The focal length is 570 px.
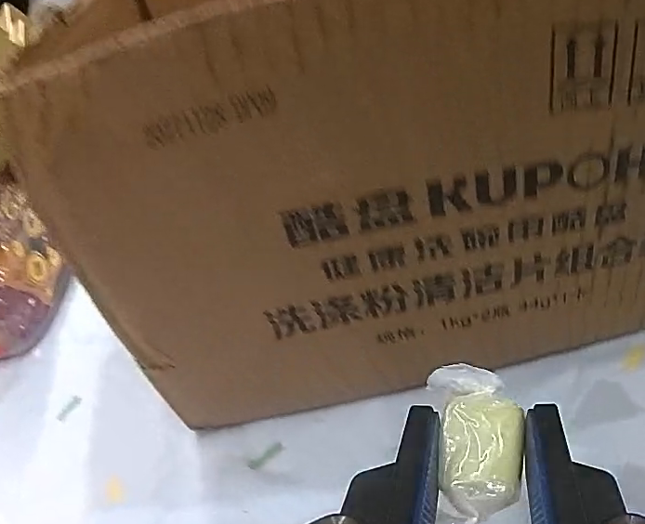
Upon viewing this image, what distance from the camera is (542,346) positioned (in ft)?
0.640

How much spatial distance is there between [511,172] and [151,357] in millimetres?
127

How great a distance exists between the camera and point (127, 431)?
23.1 centimetres

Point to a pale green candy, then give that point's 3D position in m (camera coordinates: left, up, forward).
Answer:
[480, 452], at (-0.031, -0.039, 0.109)

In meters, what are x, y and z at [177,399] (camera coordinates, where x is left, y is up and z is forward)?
(0.055, -0.049, 0.201)

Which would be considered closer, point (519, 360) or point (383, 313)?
point (383, 313)

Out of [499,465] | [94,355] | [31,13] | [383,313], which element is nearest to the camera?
[499,465]

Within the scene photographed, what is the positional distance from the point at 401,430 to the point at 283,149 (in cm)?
11.4

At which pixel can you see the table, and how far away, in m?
(22, 482), 0.225 m

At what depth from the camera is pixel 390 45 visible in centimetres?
11.7

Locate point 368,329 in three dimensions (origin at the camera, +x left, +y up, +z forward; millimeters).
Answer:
(-14, -21, 180)

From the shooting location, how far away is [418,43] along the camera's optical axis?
0.116m

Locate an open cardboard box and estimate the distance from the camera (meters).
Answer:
(414,165), 0.139 meters

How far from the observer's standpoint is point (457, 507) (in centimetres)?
10.9

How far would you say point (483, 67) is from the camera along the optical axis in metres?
0.120

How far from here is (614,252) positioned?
0.163 meters

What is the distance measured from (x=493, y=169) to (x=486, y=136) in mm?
11

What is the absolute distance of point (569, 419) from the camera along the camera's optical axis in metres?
0.181

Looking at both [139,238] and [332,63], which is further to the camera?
[139,238]
